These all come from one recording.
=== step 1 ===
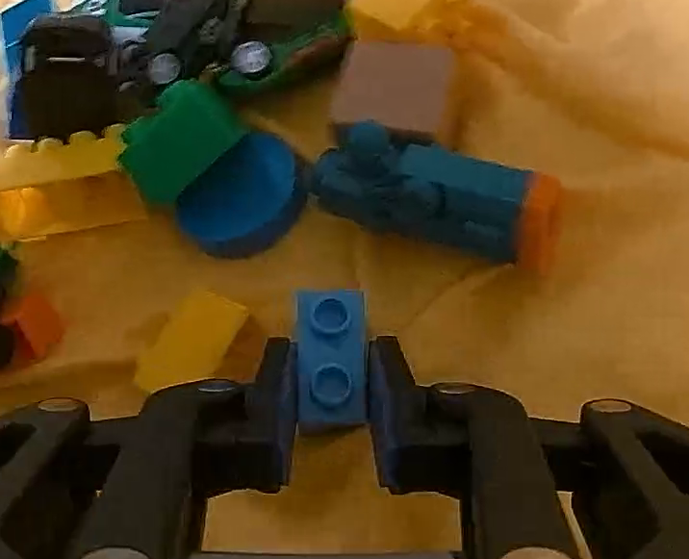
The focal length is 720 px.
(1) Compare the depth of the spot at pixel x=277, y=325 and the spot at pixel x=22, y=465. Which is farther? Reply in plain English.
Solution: the spot at pixel x=277, y=325
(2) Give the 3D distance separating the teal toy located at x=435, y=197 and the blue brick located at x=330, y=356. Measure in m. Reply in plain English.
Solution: About 0.048 m.
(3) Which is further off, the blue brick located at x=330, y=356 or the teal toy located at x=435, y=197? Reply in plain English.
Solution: The teal toy sits farther back.
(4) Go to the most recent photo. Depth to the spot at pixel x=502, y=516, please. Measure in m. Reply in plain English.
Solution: Its depth is about 0.068 m.
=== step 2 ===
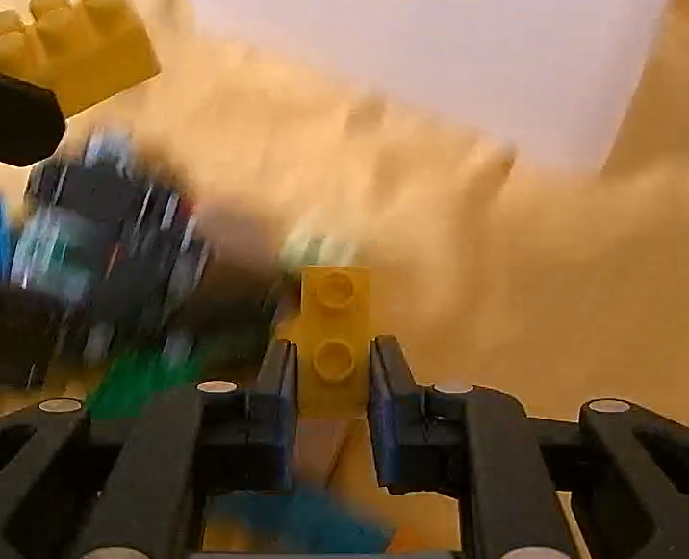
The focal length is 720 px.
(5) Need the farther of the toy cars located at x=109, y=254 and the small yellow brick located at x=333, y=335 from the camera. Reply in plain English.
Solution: The toy cars.
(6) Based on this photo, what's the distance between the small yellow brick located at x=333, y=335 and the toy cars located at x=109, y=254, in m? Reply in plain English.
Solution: I'd say 0.135 m.
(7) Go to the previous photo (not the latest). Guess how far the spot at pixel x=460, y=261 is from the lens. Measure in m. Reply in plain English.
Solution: That's 0.177 m.
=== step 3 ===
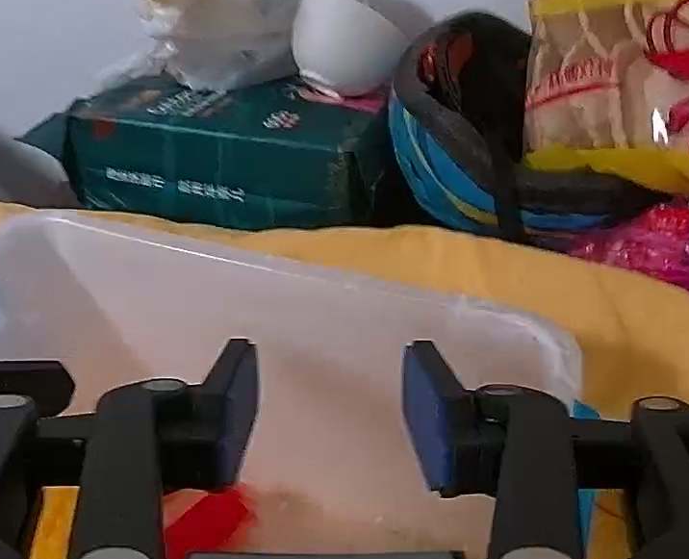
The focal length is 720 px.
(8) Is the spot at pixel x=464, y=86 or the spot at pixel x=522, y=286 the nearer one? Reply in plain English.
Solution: The spot at pixel x=522, y=286 is in front.
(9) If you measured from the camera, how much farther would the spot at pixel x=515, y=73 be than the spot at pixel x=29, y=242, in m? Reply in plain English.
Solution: Roughly 0.203 m farther from the camera.
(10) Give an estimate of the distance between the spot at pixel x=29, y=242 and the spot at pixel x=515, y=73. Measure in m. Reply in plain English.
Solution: Just about 0.376 m.
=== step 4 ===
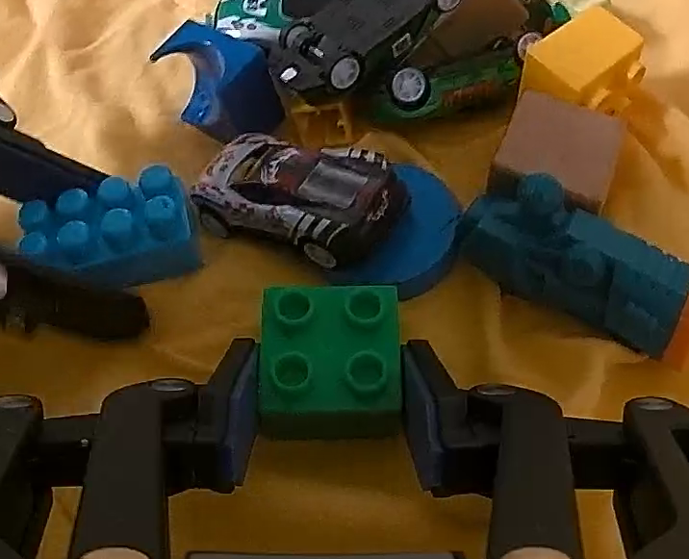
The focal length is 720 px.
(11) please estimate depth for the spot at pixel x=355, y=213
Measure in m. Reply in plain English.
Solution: The depth is 0.166 m.
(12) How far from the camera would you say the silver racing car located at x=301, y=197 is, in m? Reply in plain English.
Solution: Roughly 0.172 m from the viewpoint.
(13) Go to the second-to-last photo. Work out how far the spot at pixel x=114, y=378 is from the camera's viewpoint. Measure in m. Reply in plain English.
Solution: Maybe 0.357 m.
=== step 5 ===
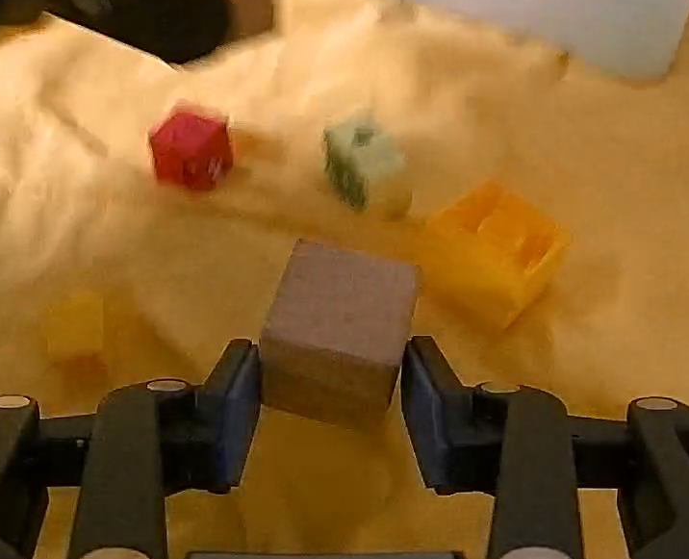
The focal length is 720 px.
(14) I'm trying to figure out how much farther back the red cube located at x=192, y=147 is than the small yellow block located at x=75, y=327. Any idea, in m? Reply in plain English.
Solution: About 0.033 m.
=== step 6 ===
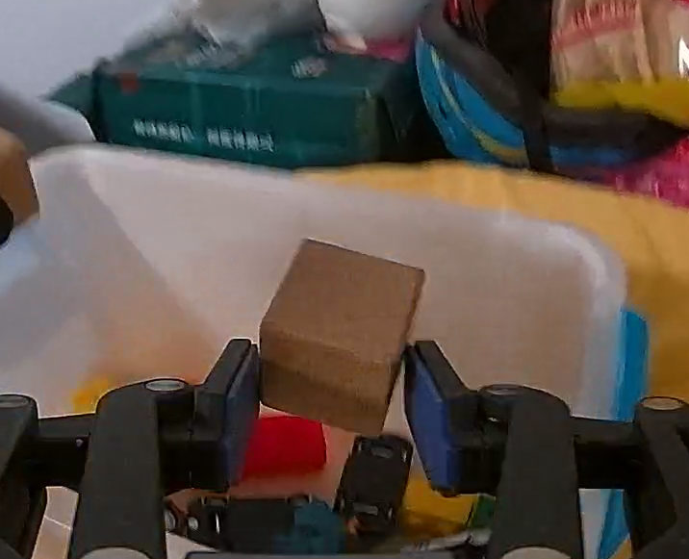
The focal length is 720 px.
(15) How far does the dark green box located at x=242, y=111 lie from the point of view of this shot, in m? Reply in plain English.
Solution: Approximately 0.535 m.
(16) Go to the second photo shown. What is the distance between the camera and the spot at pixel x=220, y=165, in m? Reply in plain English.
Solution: About 0.312 m from the camera.
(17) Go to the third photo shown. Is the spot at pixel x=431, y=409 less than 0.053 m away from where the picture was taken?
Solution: nope
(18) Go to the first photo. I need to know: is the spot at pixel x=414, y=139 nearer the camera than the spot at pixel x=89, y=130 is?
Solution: yep
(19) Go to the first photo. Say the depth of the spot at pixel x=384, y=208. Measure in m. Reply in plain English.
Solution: About 0.174 m from the camera.
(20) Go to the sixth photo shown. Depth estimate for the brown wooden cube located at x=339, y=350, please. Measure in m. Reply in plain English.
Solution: The camera is 0.134 m from the brown wooden cube located at x=339, y=350.
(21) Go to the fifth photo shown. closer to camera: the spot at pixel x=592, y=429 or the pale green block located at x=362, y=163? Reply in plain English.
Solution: Going with the spot at pixel x=592, y=429.
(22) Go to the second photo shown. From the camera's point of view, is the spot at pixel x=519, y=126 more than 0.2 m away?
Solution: yep
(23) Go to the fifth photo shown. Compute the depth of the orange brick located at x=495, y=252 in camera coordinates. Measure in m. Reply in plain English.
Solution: Around 0.183 m.
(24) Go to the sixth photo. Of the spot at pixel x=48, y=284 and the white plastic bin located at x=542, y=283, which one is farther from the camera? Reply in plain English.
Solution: That's the spot at pixel x=48, y=284.
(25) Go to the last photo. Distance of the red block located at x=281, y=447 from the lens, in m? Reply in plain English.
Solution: 0.332 m from the camera.
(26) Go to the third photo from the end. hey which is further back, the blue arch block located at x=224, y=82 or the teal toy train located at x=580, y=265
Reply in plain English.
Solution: The blue arch block is the more distant one.
